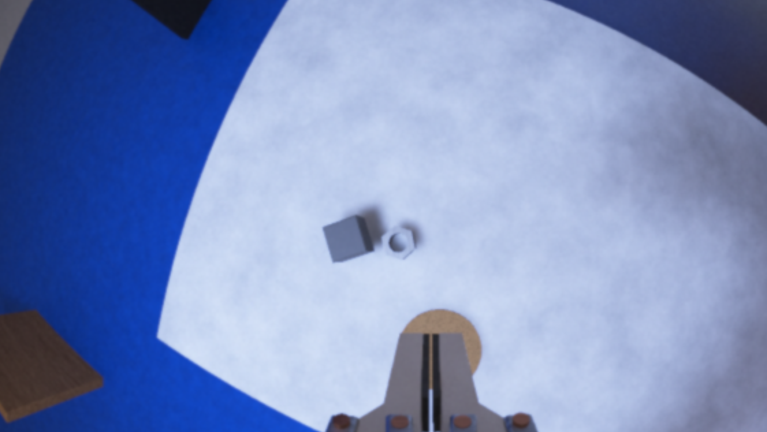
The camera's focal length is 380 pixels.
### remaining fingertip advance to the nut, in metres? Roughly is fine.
0.26

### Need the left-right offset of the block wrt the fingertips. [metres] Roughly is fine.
0.08 to the left

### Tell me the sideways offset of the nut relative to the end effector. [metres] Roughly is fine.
0.04 to the left

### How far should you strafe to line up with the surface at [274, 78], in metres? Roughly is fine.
0.20 to the left

